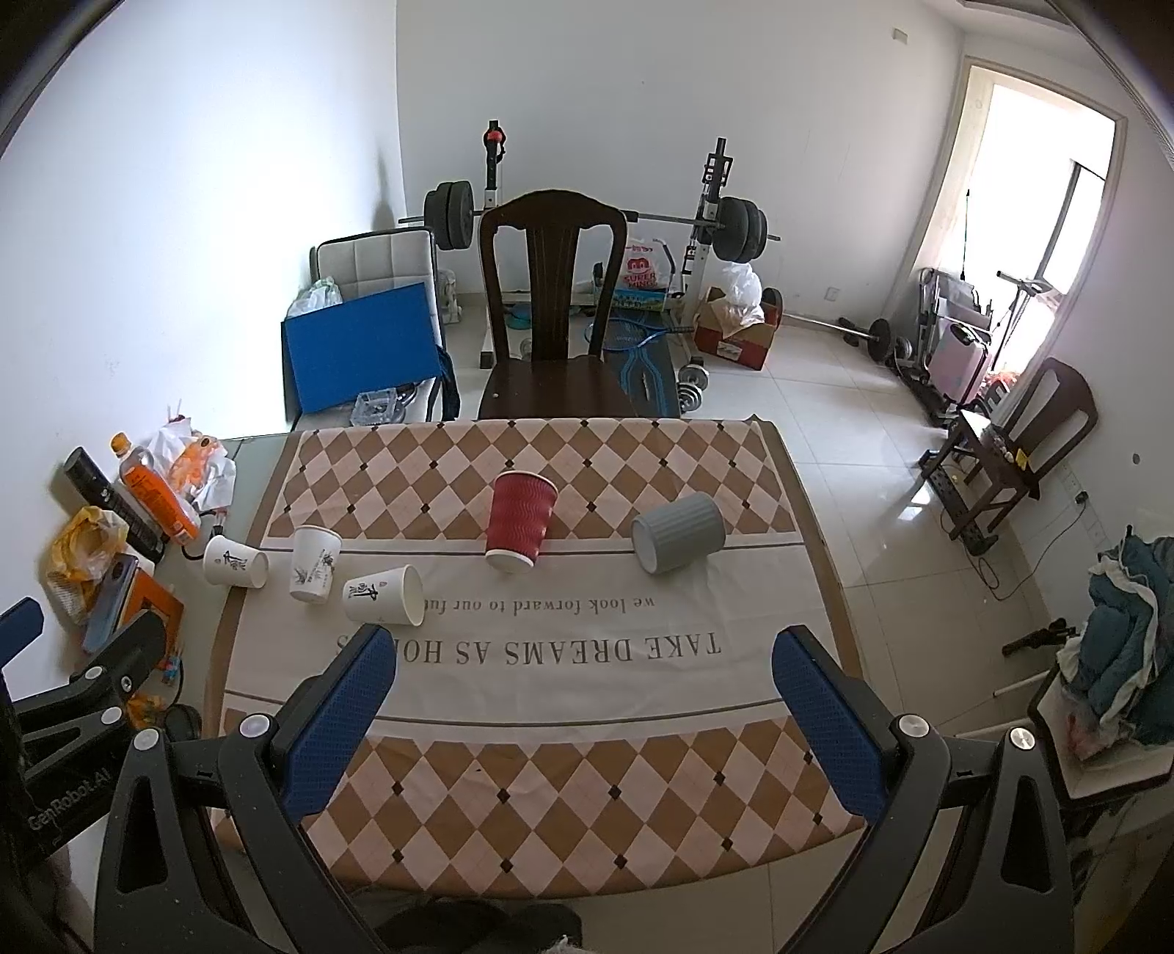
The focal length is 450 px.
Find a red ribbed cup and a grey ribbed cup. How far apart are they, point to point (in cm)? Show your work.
Red ribbed cup: at (518, 519), depth ≈ 55.9 cm
Grey ribbed cup: at (677, 542), depth ≈ 55.3 cm
Offset across the image ≈ 19.9 cm
Depth offset = 55.9 - 55.3 = 0.6 cm
Straight-line distance = √(offset across the image² + depth offset²) = √(19.9² + 0.6²) = 19.9 cm
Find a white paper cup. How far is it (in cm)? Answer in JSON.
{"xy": [384, 595], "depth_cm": 48.8}
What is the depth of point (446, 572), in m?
0.583
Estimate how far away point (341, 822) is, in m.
0.367
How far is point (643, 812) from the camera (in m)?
0.413
